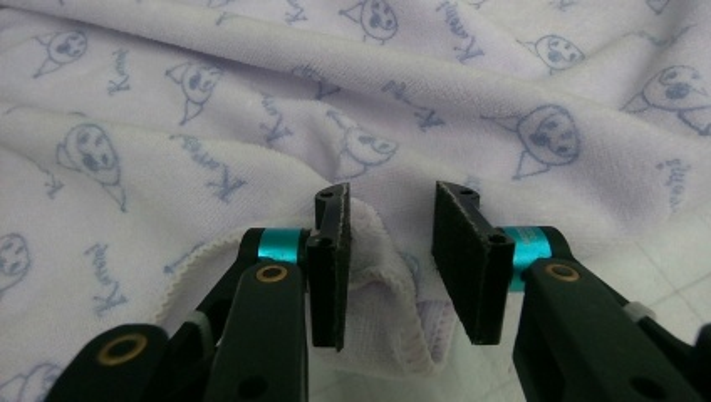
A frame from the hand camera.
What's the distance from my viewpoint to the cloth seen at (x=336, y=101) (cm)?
14.4 cm
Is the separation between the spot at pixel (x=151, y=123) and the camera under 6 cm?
no
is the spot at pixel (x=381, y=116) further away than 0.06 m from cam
yes
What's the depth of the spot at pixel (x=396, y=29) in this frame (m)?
0.154 m
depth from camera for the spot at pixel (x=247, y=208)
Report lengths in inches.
4.3 in
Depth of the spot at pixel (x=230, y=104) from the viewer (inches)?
5.6 in
